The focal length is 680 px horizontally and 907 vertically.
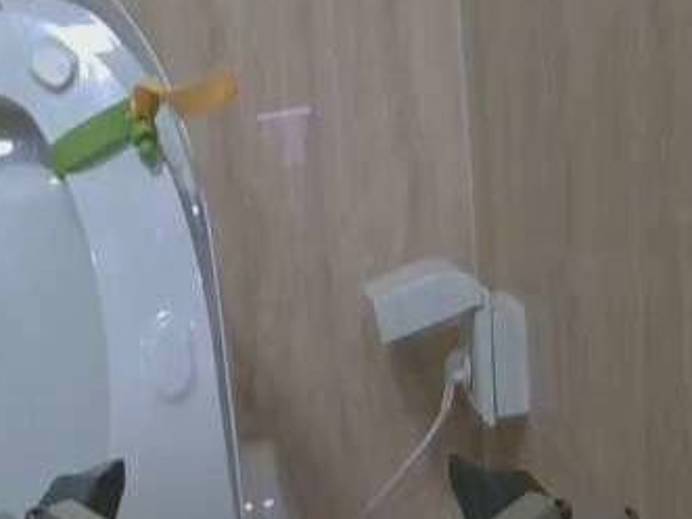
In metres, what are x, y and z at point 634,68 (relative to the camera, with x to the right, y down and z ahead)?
(0.198, -0.100, 0.500)

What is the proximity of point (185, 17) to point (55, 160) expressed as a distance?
1.158ft

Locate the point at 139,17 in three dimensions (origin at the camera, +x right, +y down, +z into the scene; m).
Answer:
(-0.259, -0.226, 0.818)

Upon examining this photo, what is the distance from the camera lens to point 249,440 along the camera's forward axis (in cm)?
86.5

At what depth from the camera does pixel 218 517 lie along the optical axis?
1.568 feet

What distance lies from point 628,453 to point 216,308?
0.331 m

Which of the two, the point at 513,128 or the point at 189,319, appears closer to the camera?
the point at 189,319

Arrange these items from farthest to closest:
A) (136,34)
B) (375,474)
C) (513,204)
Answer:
(375,474)
(513,204)
(136,34)

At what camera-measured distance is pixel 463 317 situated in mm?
772

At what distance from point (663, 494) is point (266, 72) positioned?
0.557 metres

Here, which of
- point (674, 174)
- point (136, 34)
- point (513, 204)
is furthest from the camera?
point (513, 204)

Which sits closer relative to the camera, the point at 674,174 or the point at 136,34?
the point at 674,174

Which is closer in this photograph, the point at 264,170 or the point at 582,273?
the point at 582,273

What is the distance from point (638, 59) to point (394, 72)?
1.323 feet

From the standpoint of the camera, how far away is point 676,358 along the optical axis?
480 millimetres

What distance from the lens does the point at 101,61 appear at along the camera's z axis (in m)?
0.533

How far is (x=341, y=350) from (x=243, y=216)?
0.180 meters

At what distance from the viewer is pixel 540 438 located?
735mm

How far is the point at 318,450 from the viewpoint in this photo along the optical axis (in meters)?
0.876

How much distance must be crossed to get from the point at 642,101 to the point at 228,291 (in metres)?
0.517

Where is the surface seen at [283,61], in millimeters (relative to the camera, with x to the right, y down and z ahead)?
(-82, -186, 847)

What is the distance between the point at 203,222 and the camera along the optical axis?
508 millimetres

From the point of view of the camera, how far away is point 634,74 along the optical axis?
19.70 inches
